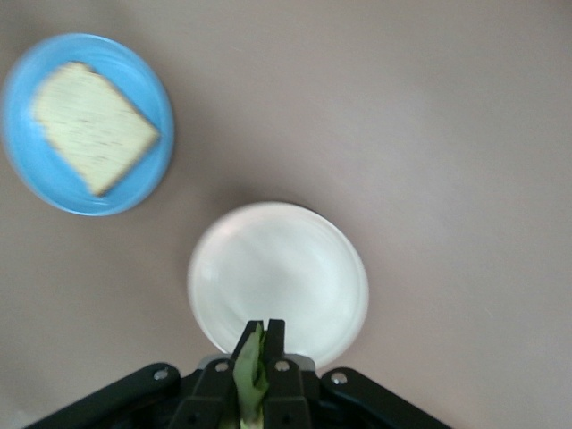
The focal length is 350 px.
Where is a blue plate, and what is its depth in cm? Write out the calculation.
Location: (53, 191)
Endpoints: (83, 214), (92, 35)
Size in pixels = √((92 − 83)² + (214 − 35)²) = 179 px
Physical size ≈ 20.1 cm
Distance = focal length × physical size ÷ size in pixels = 350 × 20.1 ÷ 179 = 39.3 cm
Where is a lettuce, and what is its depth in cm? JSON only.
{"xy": [249, 372], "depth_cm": 11.6}
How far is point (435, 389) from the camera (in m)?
0.411
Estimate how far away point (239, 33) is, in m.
0.381
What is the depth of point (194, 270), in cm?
39.9
